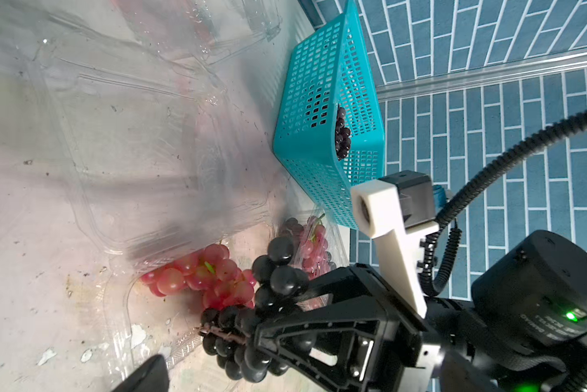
claw tip to the teal basket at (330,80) distance: 33 centimeters.
